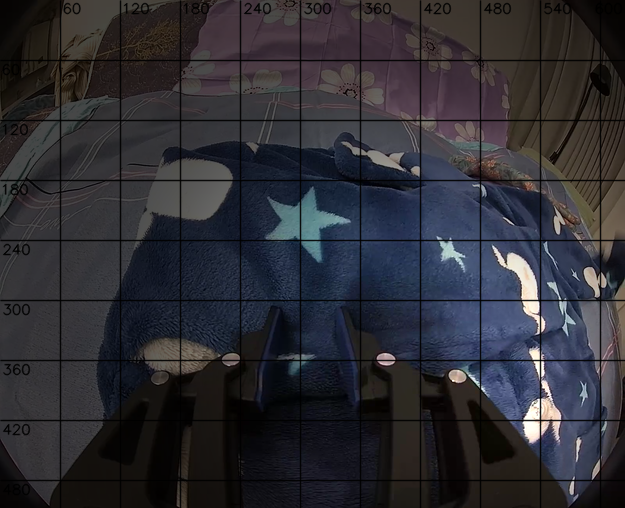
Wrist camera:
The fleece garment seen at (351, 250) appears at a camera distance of 13 cm.
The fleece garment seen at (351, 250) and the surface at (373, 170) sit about 10 cm from each other.
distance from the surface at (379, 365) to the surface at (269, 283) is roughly 6 cm
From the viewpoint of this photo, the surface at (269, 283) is 11 cm away.
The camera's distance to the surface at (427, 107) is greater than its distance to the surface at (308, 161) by 53 cm.
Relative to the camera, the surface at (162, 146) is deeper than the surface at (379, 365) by 21 cm.
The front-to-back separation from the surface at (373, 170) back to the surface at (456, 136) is 59 cm.
